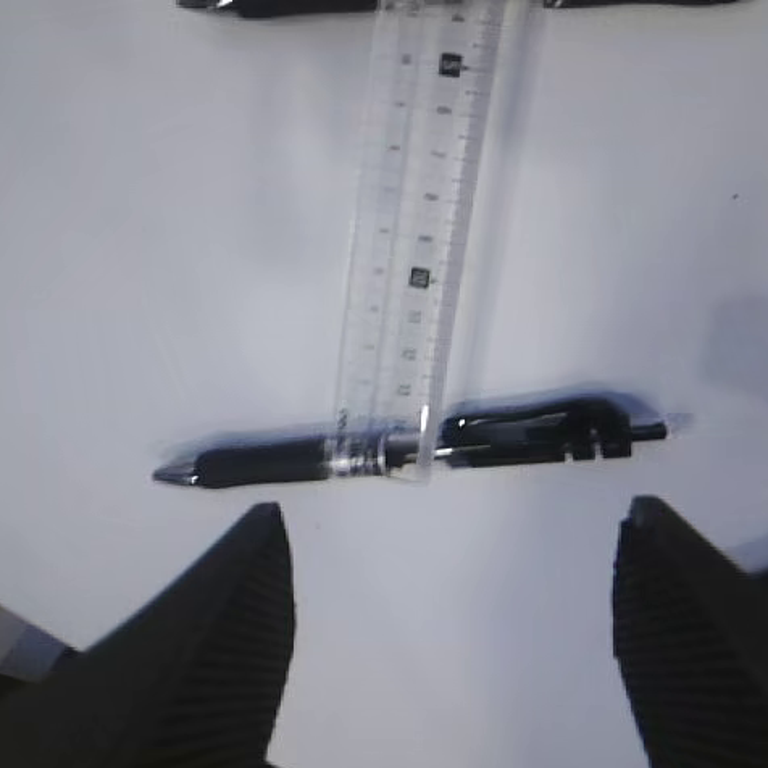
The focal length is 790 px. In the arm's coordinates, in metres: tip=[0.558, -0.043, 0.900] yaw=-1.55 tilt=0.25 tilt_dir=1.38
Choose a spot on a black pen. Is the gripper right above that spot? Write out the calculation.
Black pen: at (492, 444)
Spot straight below the gripper: (526, 326)
Error right in the image: about -0.007 m
Error up in the image: about -0.030 m
Image right, in the arm's axes = (cos(yaw), sin(yaw)) = (cos(-1.55), sin(-1.55)) = (0.021, -1.000)
Image up, in the arm's axes = (-sin(yaw), cos(yaw)) = (1.000, 0.021)
Move = error right * image right + error up * image up = -0.007 * (0.021, -1.000) + (-0.030) * (1.000, 0.021) = (-0.030, 0.006) m
Target = tip + move = (0.558, -0.043) + (-0.030, 0.006) = (0.528, -0.037) m
Distance to move = sqrt((-0.030)^2 + 0.006^2) = 0.031 m
Lined up (within 0.02 m)? 0.031 >= 0.02, so no
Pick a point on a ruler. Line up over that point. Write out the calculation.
Ruler: at (421, 226)
Spot straight below the gripper: (526, 326)
Error right in the image: about -0.028 m
Error up in the image: about 0.025 m
Image right, in the arm's axes = (cos(yaw), sin(yaw)) = (cos(-1.55), sin(-1.55)) = (0.021, -1.000)
Image up, in the arm's axes = (-sin(yaw), cos(yaw)) = (1.000, 0.021)
Move = error right * image right + error up * image up = -0.028 * (0.021, -1.000) + 0.025 * (1.000, 0.021) = (0.024, 0.029) m
Target = tip + move = (0.558, -0.043) + (0.024, 0.029) = (0.582, -0.014) m
Distance to move = sqrt(0.024^2 + 0.029^2) = 0.038 m
Already lined up (within 0.02 m)? 0.038 >= 0.02, so no
